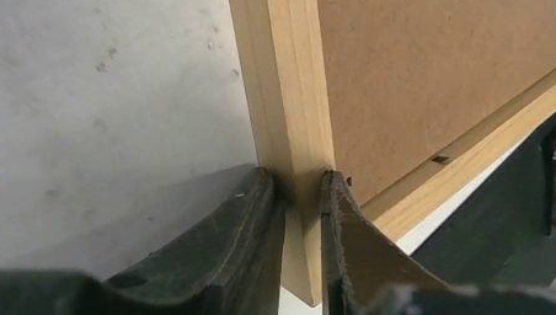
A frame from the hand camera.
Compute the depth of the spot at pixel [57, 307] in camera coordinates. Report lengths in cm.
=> 3.5
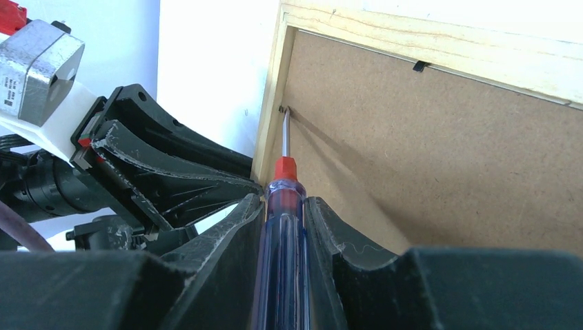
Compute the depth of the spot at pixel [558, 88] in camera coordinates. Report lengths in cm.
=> 9.3
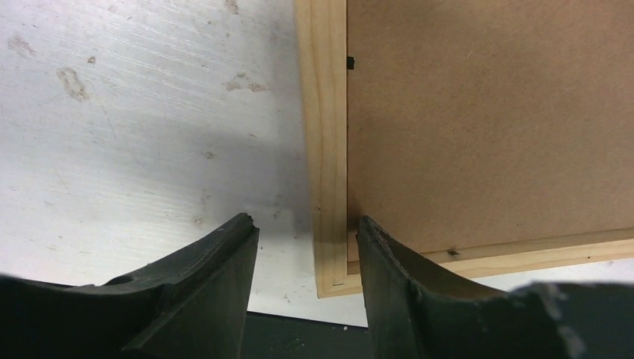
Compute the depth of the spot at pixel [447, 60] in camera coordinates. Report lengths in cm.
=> 12.0
